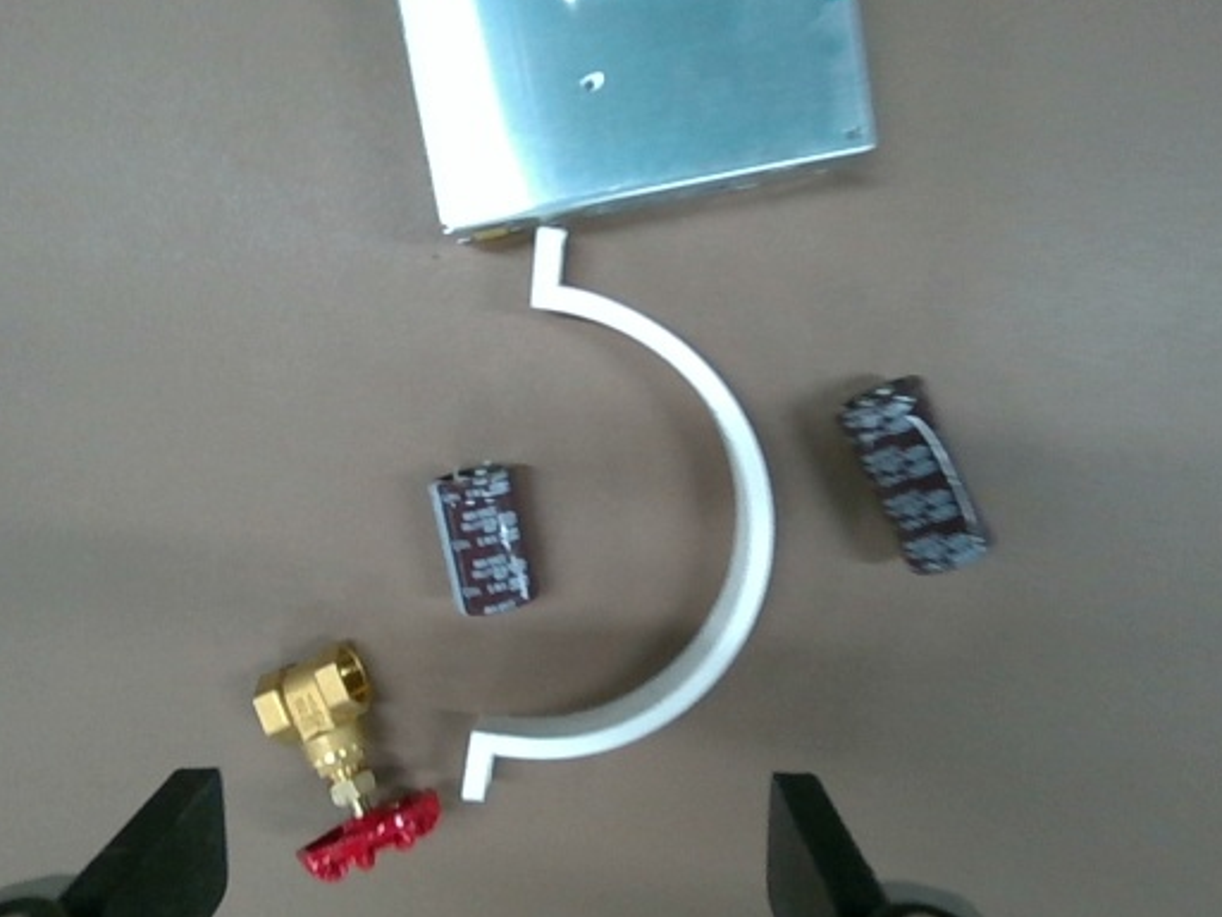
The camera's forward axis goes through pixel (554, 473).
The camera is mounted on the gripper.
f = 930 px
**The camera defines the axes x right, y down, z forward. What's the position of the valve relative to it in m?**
(-0.075, 0.099, 0.322)

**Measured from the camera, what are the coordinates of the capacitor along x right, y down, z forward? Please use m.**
(-0.021, 0.023, 0.307)

